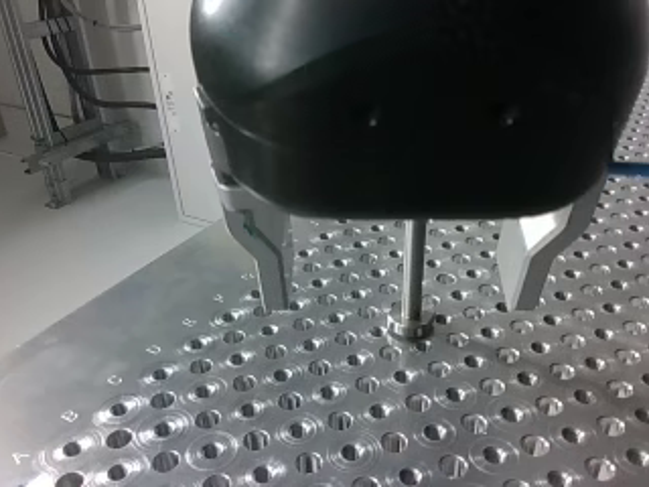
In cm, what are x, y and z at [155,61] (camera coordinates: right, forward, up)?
(-43.1, 161.0, 46.3)

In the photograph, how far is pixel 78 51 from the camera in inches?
76.48

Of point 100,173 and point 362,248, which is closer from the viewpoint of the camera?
point 362,248

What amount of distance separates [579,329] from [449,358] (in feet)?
0.189

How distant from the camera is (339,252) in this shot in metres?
0.307

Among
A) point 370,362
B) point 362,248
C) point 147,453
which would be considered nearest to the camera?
point 147,453

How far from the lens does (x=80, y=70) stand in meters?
1.933

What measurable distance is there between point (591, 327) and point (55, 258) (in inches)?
65.84

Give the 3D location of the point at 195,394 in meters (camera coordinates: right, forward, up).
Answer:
(-0.046, 0.222, -0.054)

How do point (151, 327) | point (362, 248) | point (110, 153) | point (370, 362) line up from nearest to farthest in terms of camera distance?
point (370, 362) → point (151, 327) → point (362, 248) → point (110, 153)

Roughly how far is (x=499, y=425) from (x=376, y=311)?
0.251 feet

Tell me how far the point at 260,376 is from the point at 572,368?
11.7 centimetres

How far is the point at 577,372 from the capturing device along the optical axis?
0.225 metres

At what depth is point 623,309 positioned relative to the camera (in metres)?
0.257

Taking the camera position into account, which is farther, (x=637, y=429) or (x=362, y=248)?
(x=362, y=248)

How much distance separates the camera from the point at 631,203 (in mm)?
344

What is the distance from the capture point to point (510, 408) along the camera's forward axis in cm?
21.0

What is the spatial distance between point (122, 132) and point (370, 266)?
1.943 meters

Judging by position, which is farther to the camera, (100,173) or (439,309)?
(100,173)

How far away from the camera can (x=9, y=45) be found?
1749 mm

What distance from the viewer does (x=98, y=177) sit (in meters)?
2.151

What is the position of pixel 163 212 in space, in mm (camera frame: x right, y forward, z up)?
(-494, 1920, 96)

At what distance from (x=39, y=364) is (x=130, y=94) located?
192.3 centimetres
